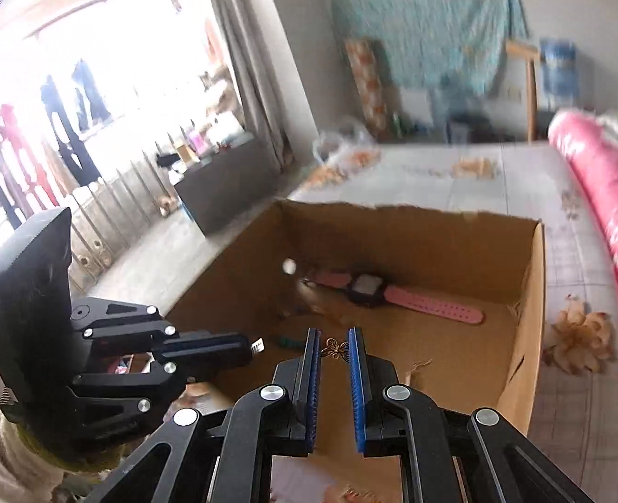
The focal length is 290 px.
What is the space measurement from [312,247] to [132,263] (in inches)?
79.15

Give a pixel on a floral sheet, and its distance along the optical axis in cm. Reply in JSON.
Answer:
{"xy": [577, 335], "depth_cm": 16.7}

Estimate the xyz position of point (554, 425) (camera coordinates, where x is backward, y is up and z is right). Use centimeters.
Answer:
(-12.7, -13.5, 18.8)

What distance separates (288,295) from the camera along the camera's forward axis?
1.194 ft

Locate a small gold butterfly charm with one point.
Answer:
(335, 349)

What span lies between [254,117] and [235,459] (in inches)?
76.81

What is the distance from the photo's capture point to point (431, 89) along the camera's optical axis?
1507 mm

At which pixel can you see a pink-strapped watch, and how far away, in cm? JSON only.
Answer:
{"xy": [396, 296], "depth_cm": 29.7}

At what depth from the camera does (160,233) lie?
201.2cm

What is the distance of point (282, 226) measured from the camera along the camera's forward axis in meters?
0.348

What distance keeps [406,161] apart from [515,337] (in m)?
0.459

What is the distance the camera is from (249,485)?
4.4cm

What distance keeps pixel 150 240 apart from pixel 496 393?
2321 millimetres

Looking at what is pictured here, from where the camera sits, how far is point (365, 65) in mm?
1591

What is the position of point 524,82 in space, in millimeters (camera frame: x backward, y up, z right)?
(-1143, 1083, 1273)

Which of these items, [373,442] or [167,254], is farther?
[167,254]

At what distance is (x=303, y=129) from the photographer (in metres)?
1.818

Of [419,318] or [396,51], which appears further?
[396,51]

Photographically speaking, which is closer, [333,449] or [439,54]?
[333,449]

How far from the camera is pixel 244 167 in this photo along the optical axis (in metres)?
1.611
